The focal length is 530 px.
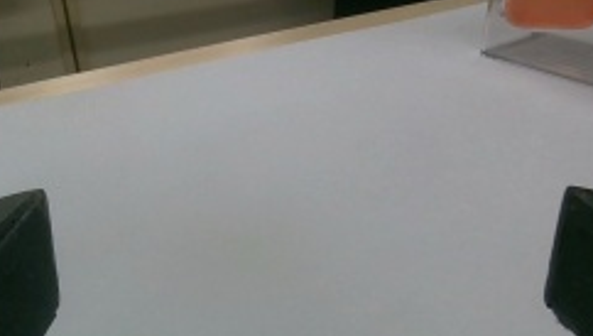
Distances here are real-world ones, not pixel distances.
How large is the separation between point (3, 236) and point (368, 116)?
0.995 feet

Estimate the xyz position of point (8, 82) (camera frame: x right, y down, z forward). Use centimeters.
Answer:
(-76.0, -22.7, 134.1)

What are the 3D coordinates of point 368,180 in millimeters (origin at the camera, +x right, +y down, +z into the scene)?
(38, 7, 293)

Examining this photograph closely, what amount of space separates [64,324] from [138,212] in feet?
0.249

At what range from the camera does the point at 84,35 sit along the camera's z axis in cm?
143.4

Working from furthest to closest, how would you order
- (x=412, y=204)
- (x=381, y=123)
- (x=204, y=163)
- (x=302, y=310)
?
(x=381, y=123) → (x=204, y=163) → (x=412, y=204) → (x=302, y=310)

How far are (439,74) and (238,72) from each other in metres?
0.157

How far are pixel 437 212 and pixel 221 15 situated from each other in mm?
1527

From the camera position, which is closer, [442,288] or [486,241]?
[442,288]

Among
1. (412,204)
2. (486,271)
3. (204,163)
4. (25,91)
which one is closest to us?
(486,271)

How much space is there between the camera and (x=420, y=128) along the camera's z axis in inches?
13.59

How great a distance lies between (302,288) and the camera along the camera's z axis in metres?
0.221

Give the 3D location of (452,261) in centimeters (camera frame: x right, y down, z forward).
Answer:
(6.7, 4.1, 23.8)

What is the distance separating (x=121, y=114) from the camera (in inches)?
14.05

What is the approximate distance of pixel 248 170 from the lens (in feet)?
0.979

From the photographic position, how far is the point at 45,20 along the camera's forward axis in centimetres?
134.5

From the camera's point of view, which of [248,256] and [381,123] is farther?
[381,123]

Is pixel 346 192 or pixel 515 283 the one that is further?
pixel 346 192

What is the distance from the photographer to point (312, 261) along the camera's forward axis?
0.236 m

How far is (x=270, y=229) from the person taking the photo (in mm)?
254

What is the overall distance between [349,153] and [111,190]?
13.7cm

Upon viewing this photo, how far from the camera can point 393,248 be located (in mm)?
244

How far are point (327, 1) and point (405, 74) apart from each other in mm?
1595
